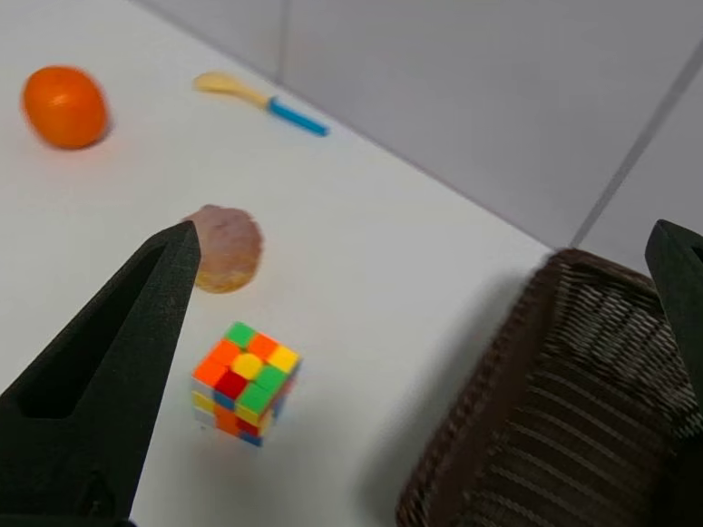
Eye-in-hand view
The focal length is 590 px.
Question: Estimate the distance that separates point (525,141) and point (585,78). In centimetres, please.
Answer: 8.9 centimetres

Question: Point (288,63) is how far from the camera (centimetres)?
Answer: 72.6 centimetres

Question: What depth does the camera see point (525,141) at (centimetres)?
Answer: 59.2 centimetres

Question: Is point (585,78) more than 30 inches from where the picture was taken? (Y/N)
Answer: N

